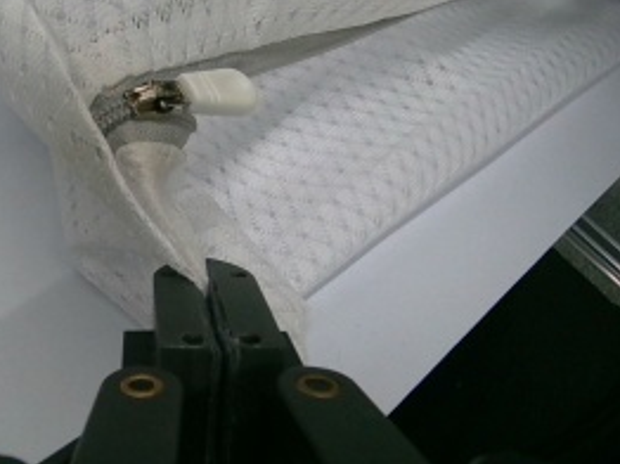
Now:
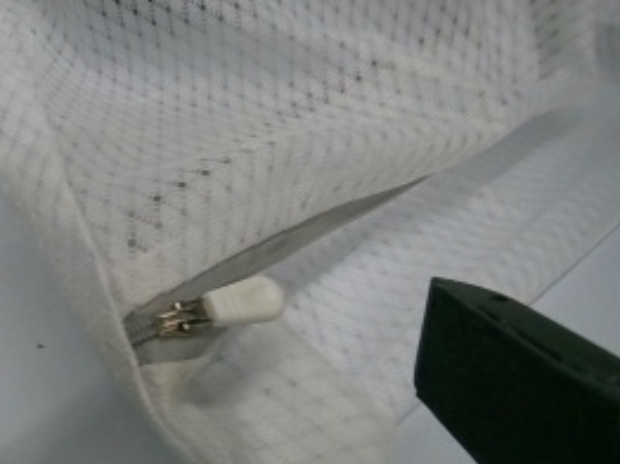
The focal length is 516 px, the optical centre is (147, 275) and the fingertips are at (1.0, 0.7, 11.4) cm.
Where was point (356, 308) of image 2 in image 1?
[271, 187]
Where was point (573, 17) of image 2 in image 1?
out of view
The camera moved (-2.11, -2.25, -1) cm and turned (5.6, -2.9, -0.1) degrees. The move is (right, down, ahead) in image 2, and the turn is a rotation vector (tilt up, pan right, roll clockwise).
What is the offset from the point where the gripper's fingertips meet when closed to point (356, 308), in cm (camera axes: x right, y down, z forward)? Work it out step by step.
In image 1: (271, 187)
Lens distortion: small
Without the rotation = (271, 187) rotated by (-5.6, 2.9, 0.1) degrees = (297, 238)
Disparity in y = 238 − 308 = -70 px
Pixels from centre = 238 − 275 = -37 px
Depth = (focal length × move down − pixels from centre × move ahead) / disparity = (516 × (-2.25) − (-37) × (-1)) / (-70) = (-1161 − 37) / (-70) = -1198 / (-70) = 17.1 cm
Right of the camera = (x − centre x) × depth / focal length = (356 − 147) × 17.1 / 516 = 6.9 cm
Down from the camera = (y − centre y) × depth / focal length = (308 − 275) × 17.1 / 516 = 1.1 cm
Offset = (right, down, depth) − fingertips = (6.9, 1.1, 17.1) − (1.0, 0.7, 11.4) = (5.9, 0.4, 5.7) cm
Between the fingers? no
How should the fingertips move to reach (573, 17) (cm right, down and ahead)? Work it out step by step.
In image 1: out of view, so can't triangulate
Estimated depth ≈ 22.9 cm
Right of the camera ≈ 19.1 cm
Down from the camera ≈ -11.6 cm
Offset = (right, down, depth) − fingertips = (19.1, -11.6, 22.9) − (1.0, 0.7, 11.4) = (18.1, -12.3, 11.5) cm
Between the fingers? no
